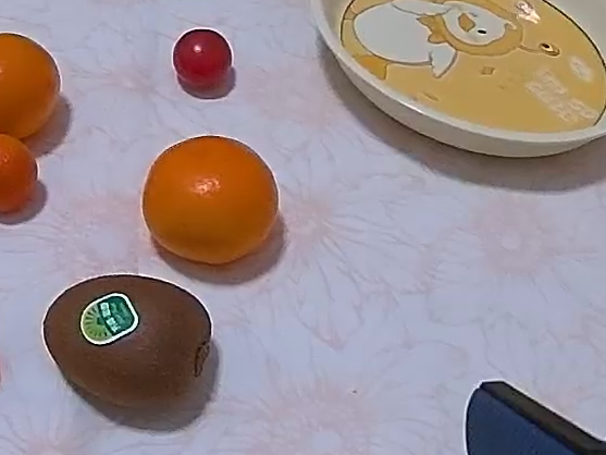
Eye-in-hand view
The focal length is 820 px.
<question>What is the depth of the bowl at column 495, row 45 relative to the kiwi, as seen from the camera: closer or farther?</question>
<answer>farther</answer>
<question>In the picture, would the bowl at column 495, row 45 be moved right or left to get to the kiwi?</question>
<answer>left</answer>
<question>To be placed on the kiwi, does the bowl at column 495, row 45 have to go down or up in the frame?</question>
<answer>down</answer>
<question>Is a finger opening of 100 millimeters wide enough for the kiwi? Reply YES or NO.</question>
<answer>YES.</answer>
